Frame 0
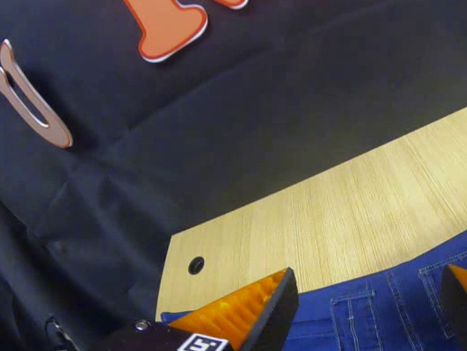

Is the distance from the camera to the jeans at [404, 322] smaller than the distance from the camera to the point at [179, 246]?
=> yep
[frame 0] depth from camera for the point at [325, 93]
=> 42.3 cm
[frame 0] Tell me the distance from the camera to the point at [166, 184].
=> 63.8 cm
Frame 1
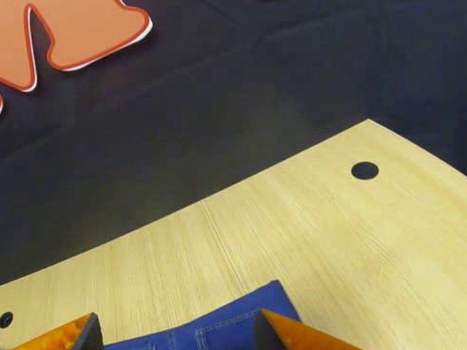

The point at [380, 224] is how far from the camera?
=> 43.5 cm
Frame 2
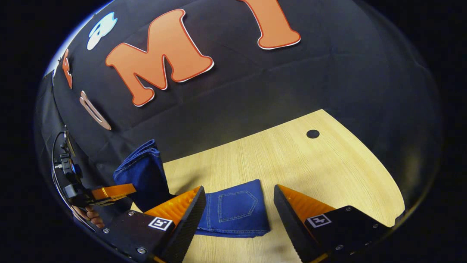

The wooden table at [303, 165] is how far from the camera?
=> 38.7 cm
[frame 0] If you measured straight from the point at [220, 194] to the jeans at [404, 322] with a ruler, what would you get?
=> 47.4 cm
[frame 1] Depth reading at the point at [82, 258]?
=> 58.7 cm
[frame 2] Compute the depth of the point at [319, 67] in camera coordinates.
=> 39.8 cm
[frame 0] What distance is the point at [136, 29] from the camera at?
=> 36.5 cm
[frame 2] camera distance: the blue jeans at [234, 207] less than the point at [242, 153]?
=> yep
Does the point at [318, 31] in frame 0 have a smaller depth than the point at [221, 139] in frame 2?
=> yep
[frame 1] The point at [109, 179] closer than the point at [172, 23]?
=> nope
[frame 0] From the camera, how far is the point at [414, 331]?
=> 22.9 cm
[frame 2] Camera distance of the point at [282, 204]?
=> 11.1 cm
